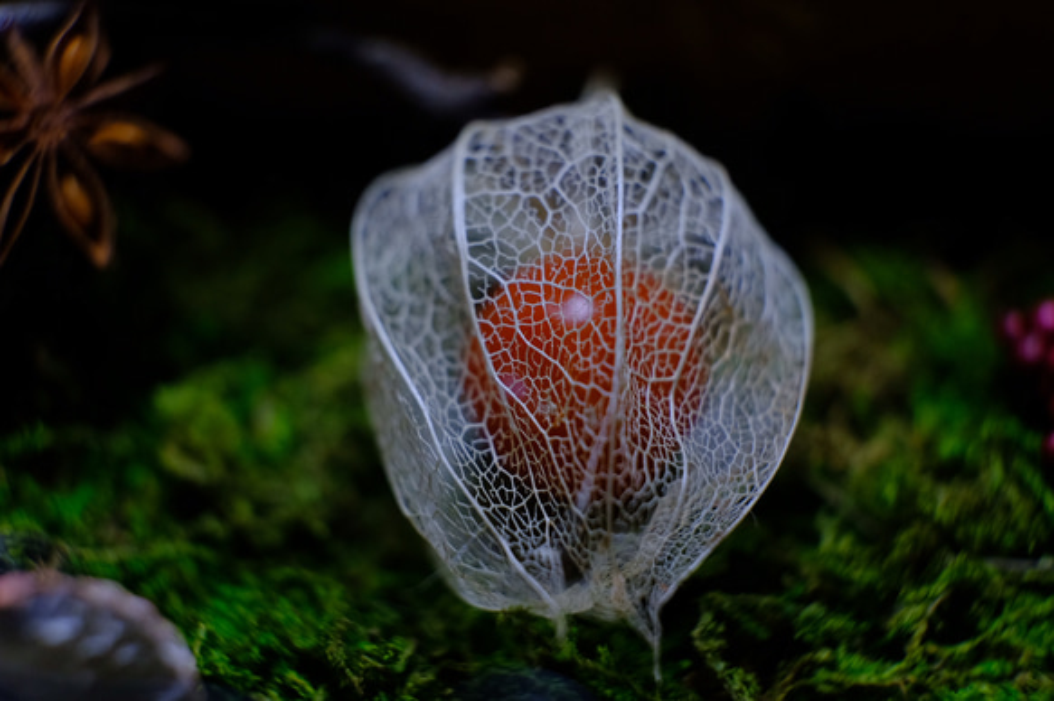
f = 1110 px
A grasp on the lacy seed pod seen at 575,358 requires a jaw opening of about 3.7 cm.
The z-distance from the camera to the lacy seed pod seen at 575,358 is 9.0 cm.
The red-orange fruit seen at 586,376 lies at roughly 9.0 cm from the camera.
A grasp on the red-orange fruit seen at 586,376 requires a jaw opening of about 2.1 cm.
